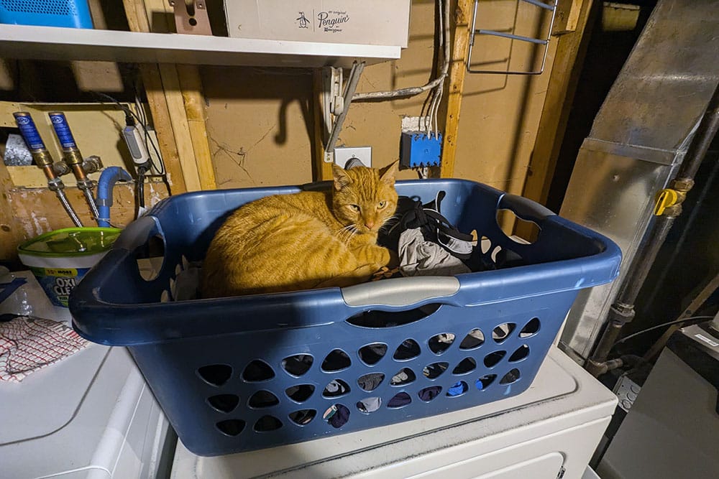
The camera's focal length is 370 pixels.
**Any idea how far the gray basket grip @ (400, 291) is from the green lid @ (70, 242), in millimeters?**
About 572 mm

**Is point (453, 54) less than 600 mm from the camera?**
No

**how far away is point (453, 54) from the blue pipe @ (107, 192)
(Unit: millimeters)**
About 847 mm

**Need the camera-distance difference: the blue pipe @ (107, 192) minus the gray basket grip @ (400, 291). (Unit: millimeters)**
About 380 mm

